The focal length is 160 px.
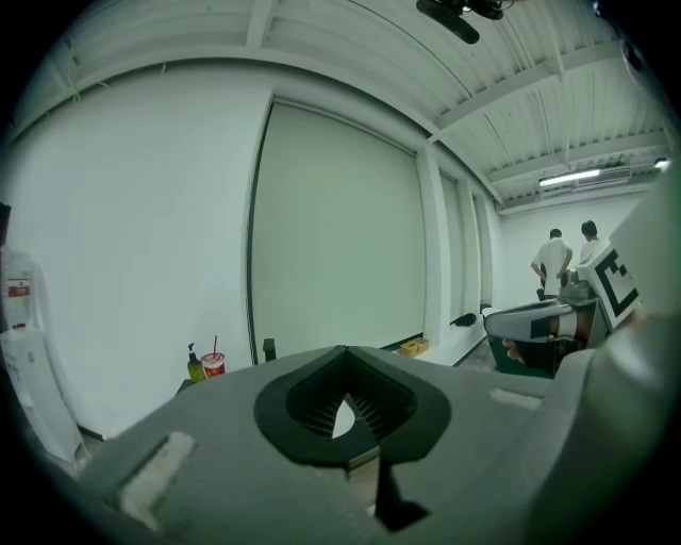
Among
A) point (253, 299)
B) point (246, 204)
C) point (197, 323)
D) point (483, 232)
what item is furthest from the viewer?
point (483, 232)

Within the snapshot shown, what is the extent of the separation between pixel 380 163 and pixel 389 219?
0.52 m

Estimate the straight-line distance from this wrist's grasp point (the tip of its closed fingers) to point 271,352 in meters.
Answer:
0.58

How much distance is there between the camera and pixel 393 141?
129.5 centimetres

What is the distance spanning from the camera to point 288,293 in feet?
3.06

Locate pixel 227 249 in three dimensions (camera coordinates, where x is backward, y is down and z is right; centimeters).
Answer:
(-63.6, -8.6, -51.0)

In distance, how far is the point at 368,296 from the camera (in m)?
1.17

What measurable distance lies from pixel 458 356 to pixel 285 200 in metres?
2.25

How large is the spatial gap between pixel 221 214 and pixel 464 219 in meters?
2.56

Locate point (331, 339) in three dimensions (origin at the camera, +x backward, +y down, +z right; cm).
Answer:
(-104.4, 48.2, -5.9)

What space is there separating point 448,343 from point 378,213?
1.43 m

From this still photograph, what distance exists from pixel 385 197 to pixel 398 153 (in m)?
0.59

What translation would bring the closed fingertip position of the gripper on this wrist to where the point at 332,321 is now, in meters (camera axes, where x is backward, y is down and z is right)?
(-0.938, 0.306, -0.059)

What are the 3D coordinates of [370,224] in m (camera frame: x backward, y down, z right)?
(-1.178, -0.339, 0.232)

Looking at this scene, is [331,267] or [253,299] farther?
[331,267]

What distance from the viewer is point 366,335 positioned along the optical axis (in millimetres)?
1161

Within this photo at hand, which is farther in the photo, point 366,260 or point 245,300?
point 366,260

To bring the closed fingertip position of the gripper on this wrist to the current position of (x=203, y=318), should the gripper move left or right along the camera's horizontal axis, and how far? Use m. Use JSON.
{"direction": "left", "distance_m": 0.616}

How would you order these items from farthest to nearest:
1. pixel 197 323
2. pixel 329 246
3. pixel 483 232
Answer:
pixel 483 232, pixel 329 246, pixel 197 323

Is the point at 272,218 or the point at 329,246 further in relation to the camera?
the point at 329,246

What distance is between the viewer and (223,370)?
45.8 cm

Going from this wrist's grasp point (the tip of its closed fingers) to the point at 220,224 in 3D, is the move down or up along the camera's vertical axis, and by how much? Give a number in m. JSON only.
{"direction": "up", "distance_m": 0.258}

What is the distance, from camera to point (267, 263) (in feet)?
2.89

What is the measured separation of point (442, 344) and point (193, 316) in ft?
6.11

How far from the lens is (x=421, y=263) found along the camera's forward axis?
1.42 m

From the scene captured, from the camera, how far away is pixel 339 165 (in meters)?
1.07

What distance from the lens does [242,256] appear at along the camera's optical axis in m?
0.70
